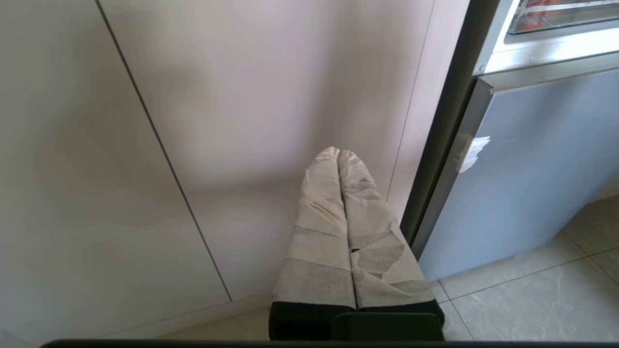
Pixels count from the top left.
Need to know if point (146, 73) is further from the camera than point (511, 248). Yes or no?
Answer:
No.
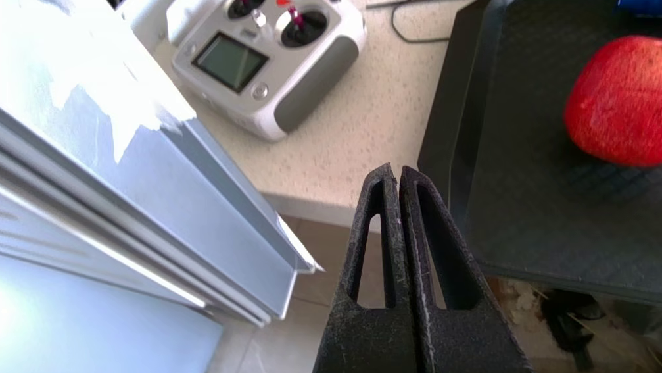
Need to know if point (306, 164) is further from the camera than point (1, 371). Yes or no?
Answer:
No.
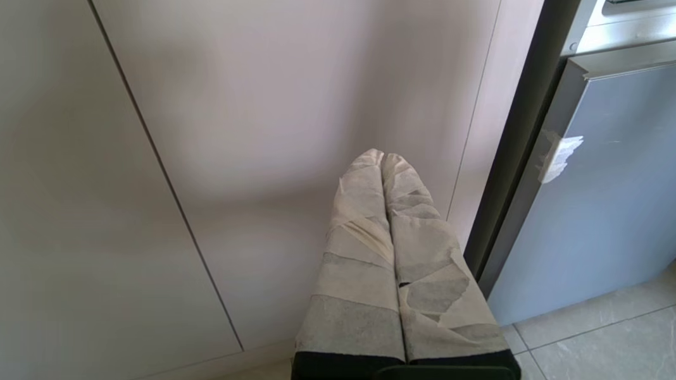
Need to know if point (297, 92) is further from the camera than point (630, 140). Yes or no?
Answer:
No.
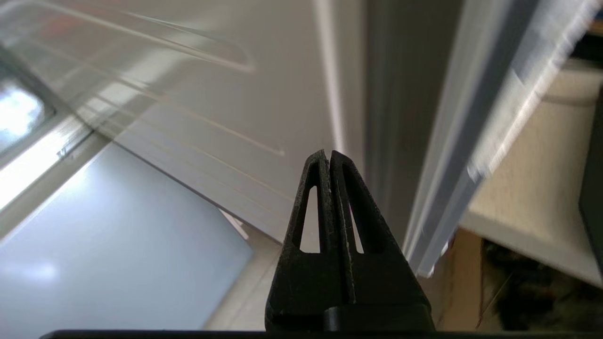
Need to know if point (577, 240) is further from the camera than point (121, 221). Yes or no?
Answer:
No.
